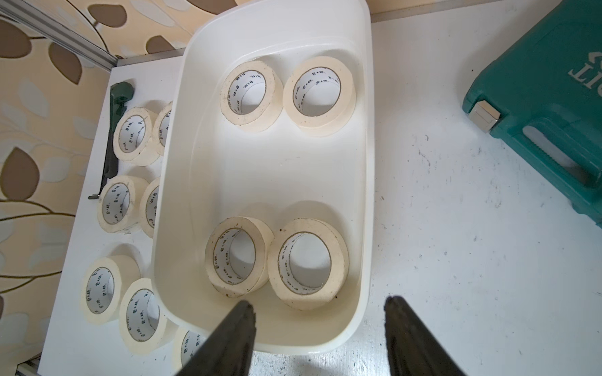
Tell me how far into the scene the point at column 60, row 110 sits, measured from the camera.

61.5cm

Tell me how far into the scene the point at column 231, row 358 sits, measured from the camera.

7.6cm

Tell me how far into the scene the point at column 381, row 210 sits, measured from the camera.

33.1cm

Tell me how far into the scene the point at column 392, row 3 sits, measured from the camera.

36.4cm

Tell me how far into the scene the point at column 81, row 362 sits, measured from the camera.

50.3cm

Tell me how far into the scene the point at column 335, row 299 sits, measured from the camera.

31.5cm

